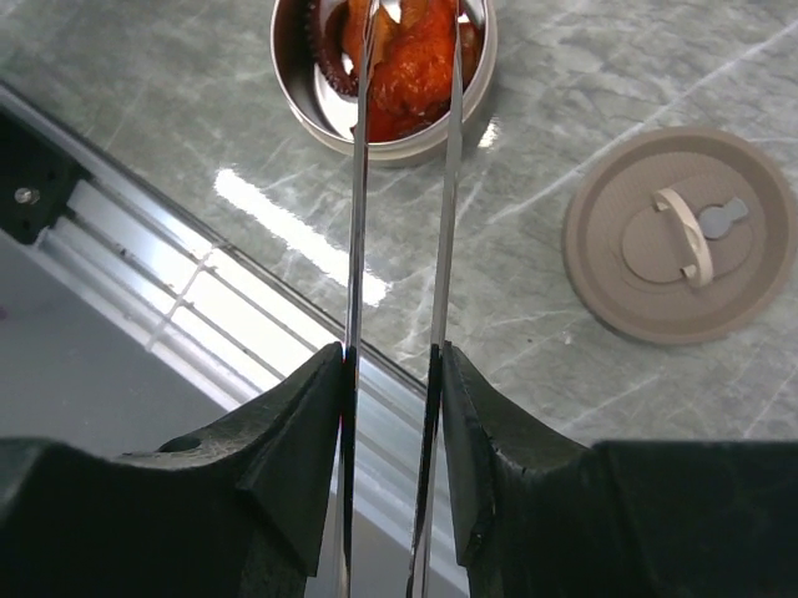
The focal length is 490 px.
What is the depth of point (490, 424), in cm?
8.6
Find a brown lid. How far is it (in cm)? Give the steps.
Position in the image: (696, 198)
Edge pixels: (680, 127), (680, 343)
Size in pixels = 343 - 127 = 216 px
Actual size ≈ 11.4 cm
Distance from the camera = focal length · actual size / size in pixels = 490 · 11.4 / 216 = 25.9 cm
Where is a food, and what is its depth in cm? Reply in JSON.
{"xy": [412, 94], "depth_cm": 25.4}
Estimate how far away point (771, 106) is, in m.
0.26
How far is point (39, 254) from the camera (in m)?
0.34
